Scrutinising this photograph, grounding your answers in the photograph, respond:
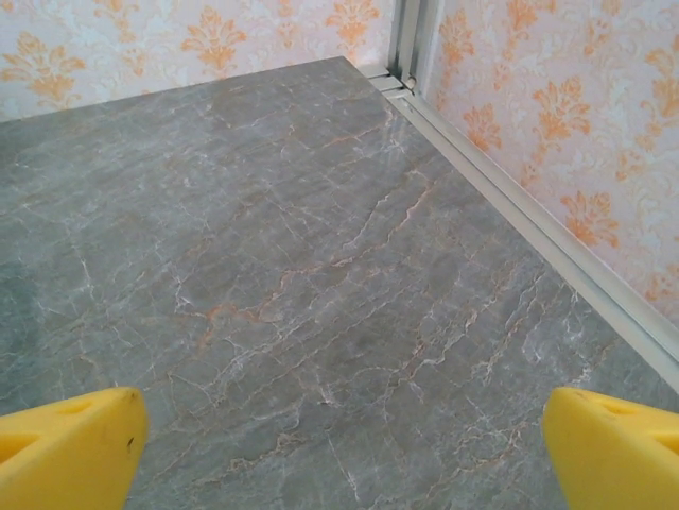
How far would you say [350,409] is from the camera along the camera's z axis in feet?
0.674

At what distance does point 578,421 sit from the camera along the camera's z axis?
3.20 inches

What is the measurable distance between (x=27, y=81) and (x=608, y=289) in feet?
1.572

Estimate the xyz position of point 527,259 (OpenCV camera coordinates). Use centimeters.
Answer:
(12.1, 0.5, 27.1)

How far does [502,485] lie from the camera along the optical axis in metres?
0.185

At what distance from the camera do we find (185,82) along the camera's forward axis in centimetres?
39.5

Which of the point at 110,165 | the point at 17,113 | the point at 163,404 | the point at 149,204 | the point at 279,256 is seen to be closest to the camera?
the point at 163,404

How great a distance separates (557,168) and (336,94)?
209 mm

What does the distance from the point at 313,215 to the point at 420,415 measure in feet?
0.490

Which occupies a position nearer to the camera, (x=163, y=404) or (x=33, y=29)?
(x=163, y=404)

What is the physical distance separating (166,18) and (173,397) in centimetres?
31.7

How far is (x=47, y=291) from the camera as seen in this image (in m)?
0.243

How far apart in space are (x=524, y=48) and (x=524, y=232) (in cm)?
16.4

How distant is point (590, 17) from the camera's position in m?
0.285

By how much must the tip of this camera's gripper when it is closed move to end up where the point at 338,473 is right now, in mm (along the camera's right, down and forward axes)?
(-3, 65, 93)

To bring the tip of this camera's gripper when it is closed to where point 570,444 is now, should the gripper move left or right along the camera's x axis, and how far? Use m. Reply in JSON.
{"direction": "right", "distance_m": 0.046}

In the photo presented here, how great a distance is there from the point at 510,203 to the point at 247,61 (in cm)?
28.4

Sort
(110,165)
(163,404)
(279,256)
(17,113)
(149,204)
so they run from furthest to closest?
(17,113)
(110,165)
(149,204)
(279,256)
(163,404)

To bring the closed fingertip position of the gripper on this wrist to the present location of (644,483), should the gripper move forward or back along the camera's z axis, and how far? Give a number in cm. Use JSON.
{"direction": "back", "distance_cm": 2.9}

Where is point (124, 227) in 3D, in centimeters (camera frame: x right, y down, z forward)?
(-14.7, -1.6, 27.7)

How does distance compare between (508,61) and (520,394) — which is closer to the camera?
(520,394)

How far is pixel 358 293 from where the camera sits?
250 millimetres

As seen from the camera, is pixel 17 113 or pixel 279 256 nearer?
pixel 279 256

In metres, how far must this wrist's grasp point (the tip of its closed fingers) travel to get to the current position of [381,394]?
0.124

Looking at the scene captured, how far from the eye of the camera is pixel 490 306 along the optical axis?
24.7cm

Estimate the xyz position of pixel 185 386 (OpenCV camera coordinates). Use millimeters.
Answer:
(-81, 68, 210)

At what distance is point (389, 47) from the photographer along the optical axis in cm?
46.4
